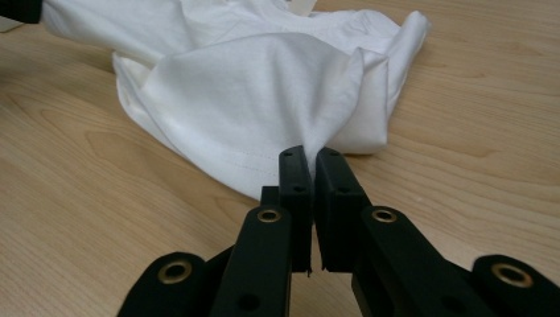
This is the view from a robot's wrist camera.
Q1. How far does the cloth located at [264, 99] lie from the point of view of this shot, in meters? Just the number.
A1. 0.145

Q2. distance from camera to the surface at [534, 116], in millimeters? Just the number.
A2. 225

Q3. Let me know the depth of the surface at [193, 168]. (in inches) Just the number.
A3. 7.8

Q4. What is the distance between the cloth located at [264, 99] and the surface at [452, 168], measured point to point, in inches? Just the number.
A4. 5.5

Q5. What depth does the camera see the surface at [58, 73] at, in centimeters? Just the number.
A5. 27.9

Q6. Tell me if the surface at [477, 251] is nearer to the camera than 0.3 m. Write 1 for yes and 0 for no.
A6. 1

